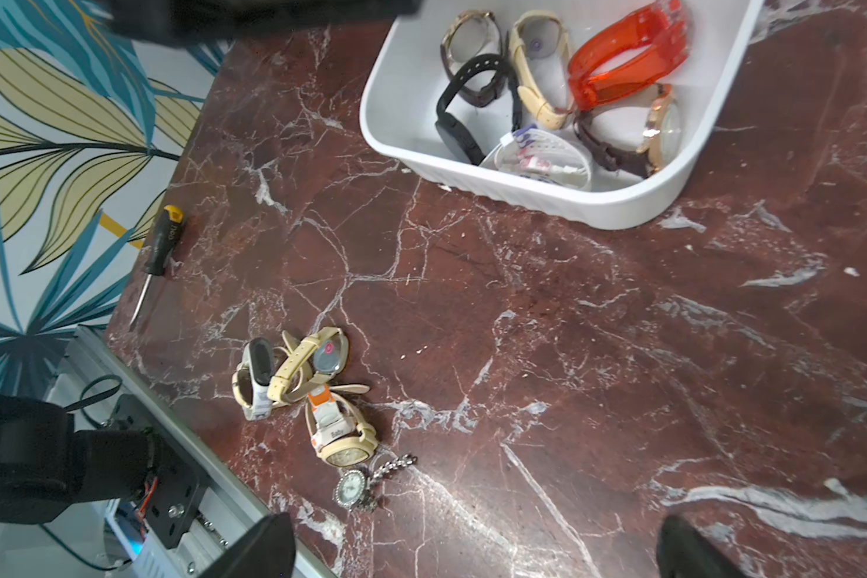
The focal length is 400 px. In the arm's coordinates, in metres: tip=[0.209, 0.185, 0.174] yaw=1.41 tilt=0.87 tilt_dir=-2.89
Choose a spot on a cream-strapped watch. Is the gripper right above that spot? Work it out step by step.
Cream-strapped watch: at (537, 34)
Where the gripper would land: (587, 485)
Offset right in the image ≈ -0.006 m
Offset up in the image ≈ 0.296 m
Image right, in the arm's axes = (cos(yaw), sin(yaw)) = (cos(1.41), sin(1.41)) = (0.160, 0.987)
Image up, in the arm's axes = (-sin(yaw), cos(yaw)) = (-0.987, 0.160)
Move = offset right · image right + offset up · image up = -0.006 · (0.160, 0.987) + 0.296 · (-0.987, 0.160) = (-0.293, 0.041) m
Target = tip + move = (0.209, 0.185) + (-0.293, 0.041) = (-0.084, 0.226) m
Distance to move = √((-0.293)² + 0.041²) = 0.296 m
Lined up (within 0.02 m)? 0.296 ≥ 0.02, so no
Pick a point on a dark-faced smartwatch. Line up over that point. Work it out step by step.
Dark-faced smartwatch: at (455, 135)
Where the gripper would land: (587, 485)
Offset right in the image ≈ -0.066 m
Offset up in the image ≈ 0.218 m
Image right, in the arm's axes = (cos(yaw), sin(yaw)) = (cos(1.41), sin(1.41)) = (0.160, 0.987)
Image up, in the arm's axes = (-sin(yaw), cos(yaw)) = (-0.987, 0.160)
Move = offset right · image right + offset up · image up = -0.066 · (0.160, 0.987) + 0.218 · (-0.987, 0.160) = (-0.226, -0.030) m
Target = tip + move = (0.209, 0.185) + (-0.226, -0.030) = (-0.017, 0.155) m
Distance to move = √((-0.226)² + (-0.030)²) = 0.228 m
Lined up before moving (within 0.02 m)? 0.228 ≥ 0.02, so no
